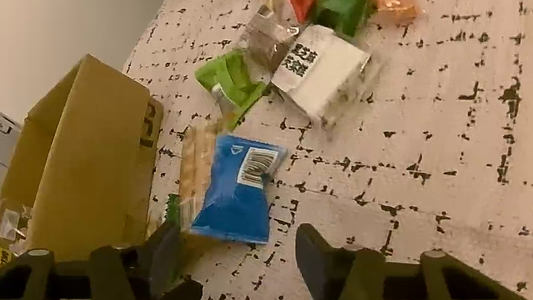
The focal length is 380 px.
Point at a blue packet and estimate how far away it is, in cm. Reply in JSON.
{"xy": [234, 206], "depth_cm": 21.4}
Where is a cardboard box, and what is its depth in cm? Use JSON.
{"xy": [81, 164], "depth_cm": 27.8}
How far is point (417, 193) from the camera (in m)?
0.16
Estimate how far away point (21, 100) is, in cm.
122.5
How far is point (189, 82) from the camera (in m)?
0.37
